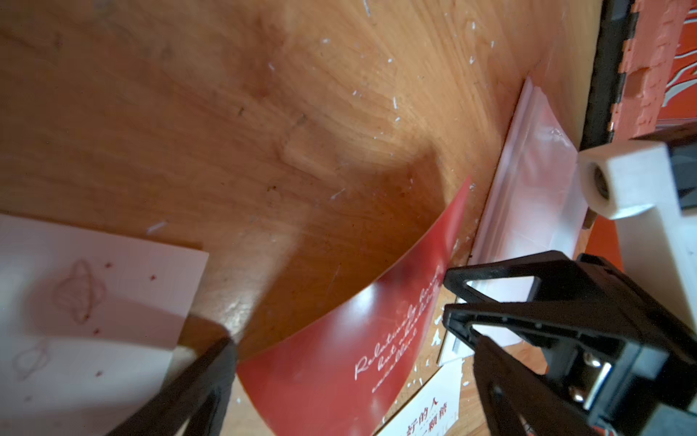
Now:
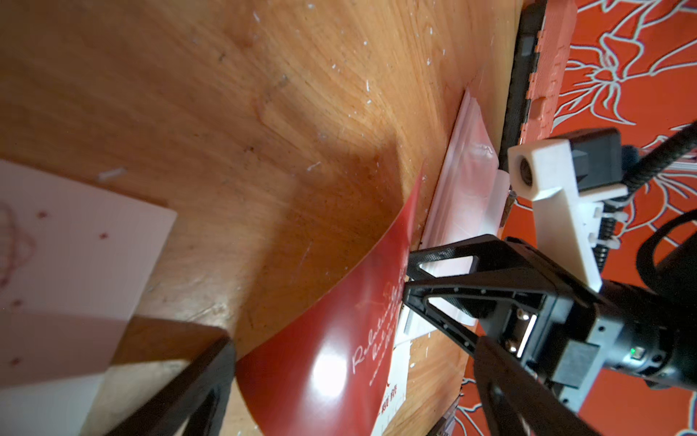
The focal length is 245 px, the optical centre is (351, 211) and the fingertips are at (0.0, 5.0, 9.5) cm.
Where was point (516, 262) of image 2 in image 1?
[588, 292]
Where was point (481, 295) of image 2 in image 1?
[536, 329]
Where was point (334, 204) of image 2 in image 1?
[363, 227]
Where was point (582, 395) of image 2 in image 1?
out of view
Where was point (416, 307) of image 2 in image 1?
[458, 333]
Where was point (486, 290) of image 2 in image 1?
[542, 325]
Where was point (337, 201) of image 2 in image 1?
[365, 223]
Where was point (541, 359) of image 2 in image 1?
[619, 418]
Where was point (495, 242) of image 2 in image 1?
[562, 262]
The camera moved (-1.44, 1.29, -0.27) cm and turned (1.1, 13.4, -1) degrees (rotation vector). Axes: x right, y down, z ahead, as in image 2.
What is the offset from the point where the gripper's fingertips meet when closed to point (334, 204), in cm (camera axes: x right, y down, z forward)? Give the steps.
In image 1: (363, 227)
Lens distortion: small
With the camera's turn undone = (363, 227) rotated by (-1.1, -13.4, 1) degrees = (305, 232)
Disparity in x = 305 - 334 = -29 px
Pixels from centre = 305 - 351 = -46 px
Depth = (focal length * move right - pixels from centre * move ahead) / disparity = (245 * (-1.44) - (-46) * (-0.27)) / (-29) = (-352.8 - 12.42) / (-29) = -365.22 / (-29) = 12.6 cm
Right of the camera = (x - centre x) * depth / focal length = (334 - 351) * 12.6 / 245 = -0.9 cm
Down from the camera = (y - centre y) * depth / focal length = (204 - 211) * 12.6 / 245 = -0.4 cm
Offset = (right, down, depth) - fingertips = (-0.9, -0.4, 12.6) - (0.0, 5.0, 9.5) = (-0.9, -5.4, 3.1) cm
Between the fingers? no
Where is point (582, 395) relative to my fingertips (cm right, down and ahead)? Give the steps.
In image 1: out of view, so can't triangulate
Depth: about 13.9 cm
Right of the camera: about 13.1 cm
Down from the camera: about 9.9 cm
Offset = (right, down, depth) - fingertips = (13.1, 9.9, 13.9) - (0.0, 5.0, 9.5) = (13.1, 4.9, 4.4) cm
Between the fingers? no
